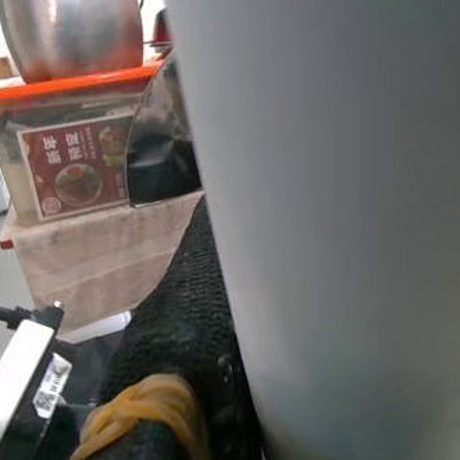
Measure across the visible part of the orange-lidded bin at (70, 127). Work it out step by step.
Actual size ≈ 25.4 cm
Opposite edges: (62, 79), (85, 212)
Apparent size = √((85 − 62)² + (212 − 79)²) = 135 px
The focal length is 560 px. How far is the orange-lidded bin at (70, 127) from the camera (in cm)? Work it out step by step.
Distance from the camera = focal length × actual size ÷ apparent size = 560 × 25.4 ÷ 135 = 105.4 cm
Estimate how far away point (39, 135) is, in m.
1.033
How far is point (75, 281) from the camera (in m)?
1.062
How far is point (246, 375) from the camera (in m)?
0.065
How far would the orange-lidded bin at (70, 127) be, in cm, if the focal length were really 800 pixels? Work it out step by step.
Distance from the camera = focal length × actual size ÷ apparent size = 800 × 25.4 ÷ 135 = 150.5 cm
